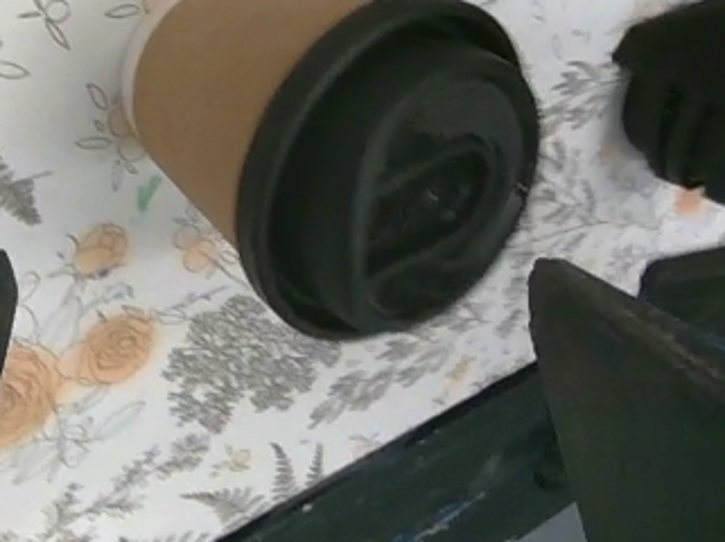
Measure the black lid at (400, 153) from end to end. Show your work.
Physical size ≈ 8.5 cm
Endpoints: (288, 322), (491, 18)
Size in pixels = sqrt((491 - 288)^2 + (322 - 18)^2) = 366 px
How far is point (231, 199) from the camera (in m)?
0.20
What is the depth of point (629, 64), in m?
0.24
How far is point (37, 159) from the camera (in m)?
0.26
